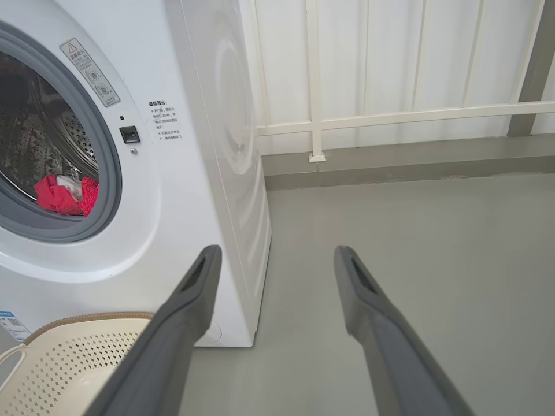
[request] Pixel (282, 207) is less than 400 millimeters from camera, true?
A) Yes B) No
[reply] B
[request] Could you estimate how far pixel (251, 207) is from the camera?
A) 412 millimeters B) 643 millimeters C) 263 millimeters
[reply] B
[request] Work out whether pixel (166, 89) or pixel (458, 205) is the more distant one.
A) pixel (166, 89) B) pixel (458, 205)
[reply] B
